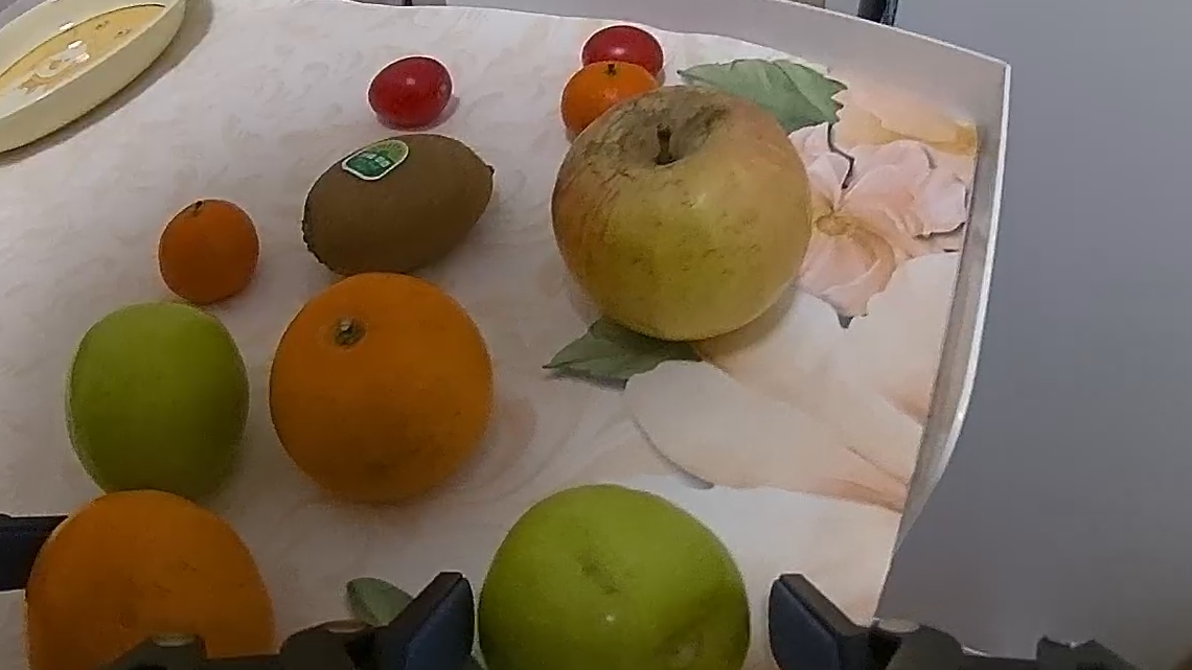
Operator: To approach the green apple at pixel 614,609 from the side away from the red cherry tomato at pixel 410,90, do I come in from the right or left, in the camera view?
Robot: right
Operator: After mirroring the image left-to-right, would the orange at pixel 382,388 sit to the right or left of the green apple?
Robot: right
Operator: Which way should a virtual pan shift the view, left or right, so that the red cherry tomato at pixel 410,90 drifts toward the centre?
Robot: left
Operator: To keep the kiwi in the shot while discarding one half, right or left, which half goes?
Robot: right
